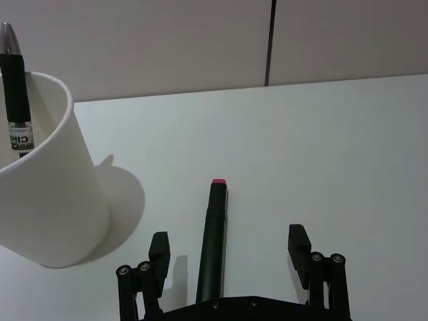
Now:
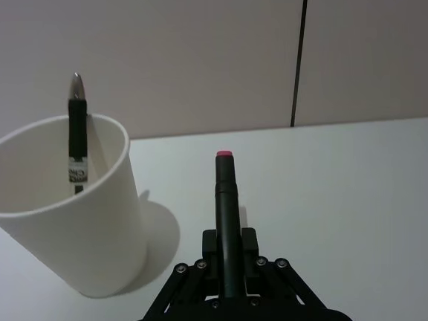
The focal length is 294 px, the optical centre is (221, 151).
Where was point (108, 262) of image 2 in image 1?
[62, 234]
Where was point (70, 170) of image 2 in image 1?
[11, 136]
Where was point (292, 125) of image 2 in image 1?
[266, 84]
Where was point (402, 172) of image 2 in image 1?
[375, 133]
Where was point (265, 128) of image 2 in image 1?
[238, 87]
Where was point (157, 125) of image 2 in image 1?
[122, 84]
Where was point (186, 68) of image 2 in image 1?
[149, 20]
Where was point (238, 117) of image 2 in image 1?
[209, 76]
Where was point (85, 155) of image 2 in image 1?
[29, 119]
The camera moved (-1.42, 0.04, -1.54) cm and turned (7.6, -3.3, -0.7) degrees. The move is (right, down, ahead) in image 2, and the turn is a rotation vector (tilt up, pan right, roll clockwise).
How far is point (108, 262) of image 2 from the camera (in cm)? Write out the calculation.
Same point in image 1: (62, 234)
Lens distortion: small
Corrected for the turn = (62, 234) rotated by (-7.6, 3.3, 0.7) degrees = (75, 273)
Shift in x = 75 - 108 = -33 px
Pixels from centre = 75 - 221 = -146 px
Depth = (focal length × move right - pixels from centre × move ahead) / shift = (294 × (-1.42) - (-146) × (-1.54)) / (-33) = (-417.48 - 224.84) / (-33) = -642.32 / (-33) = 19.5 cm
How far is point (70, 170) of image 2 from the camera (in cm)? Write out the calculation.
Same point in image 1: (11, 136)
Lens distortion: small
Corrected for the turn = (11, 136) rotated by (-7.6, 3.3, 0.7) degrees = (35, 173)
Shift in x = 35 - 70 = -35 px
Pixels from centre = 35 - 221 = -186 px
Depth = (focal length × move right - pixels from centre × move ahead) / shift = (294 × (-1.42) - (-186) × (-1.54)) / (-35) = (-417.48 - 286.44) / (-35) = -703.92 / (-35) = 20.1 cm
